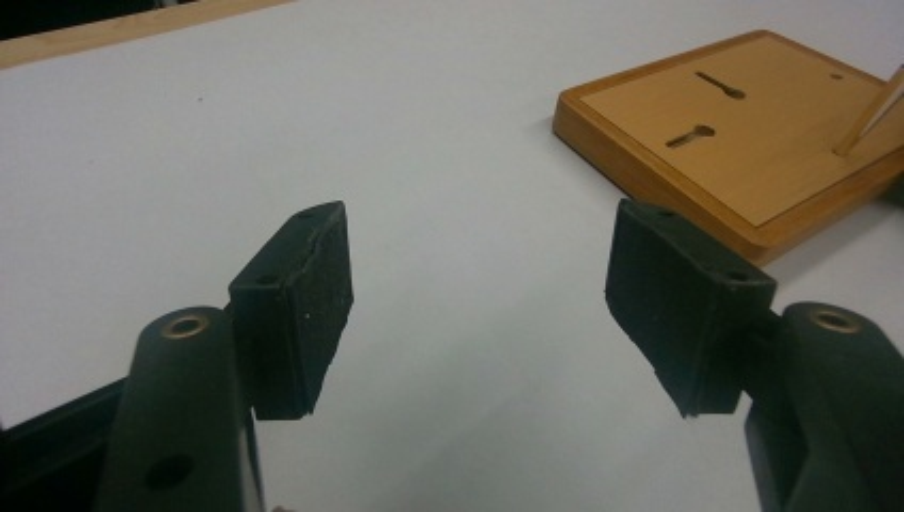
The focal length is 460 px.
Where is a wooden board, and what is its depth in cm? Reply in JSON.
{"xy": [757, 182], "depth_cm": 19.8}
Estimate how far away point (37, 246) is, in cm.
18.6
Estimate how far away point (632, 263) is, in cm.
9.8
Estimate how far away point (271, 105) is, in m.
0.26
